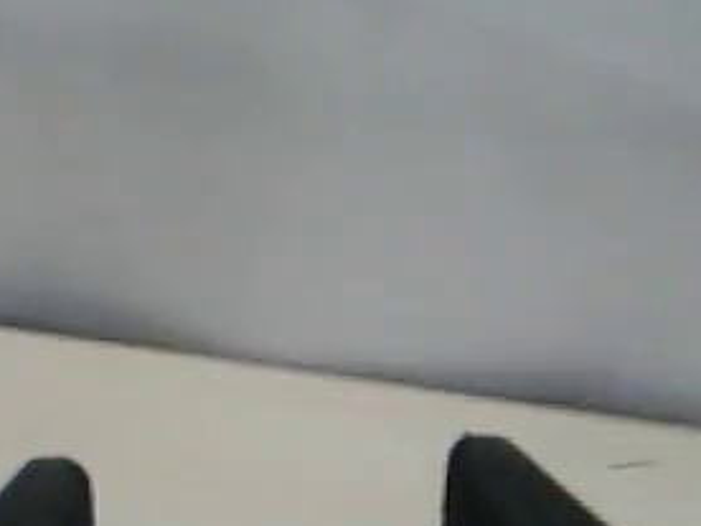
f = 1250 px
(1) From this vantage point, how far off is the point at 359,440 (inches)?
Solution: 19.3 inches
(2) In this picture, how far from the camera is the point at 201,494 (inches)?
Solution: 17.7 inches
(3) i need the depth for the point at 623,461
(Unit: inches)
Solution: 20.3 inches
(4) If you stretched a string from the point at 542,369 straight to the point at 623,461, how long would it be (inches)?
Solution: 2.2 inches
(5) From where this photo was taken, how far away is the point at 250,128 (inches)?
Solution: 15.9 inches
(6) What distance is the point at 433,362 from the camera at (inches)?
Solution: 19.2 inches
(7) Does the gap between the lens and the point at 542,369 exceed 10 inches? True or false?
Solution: true
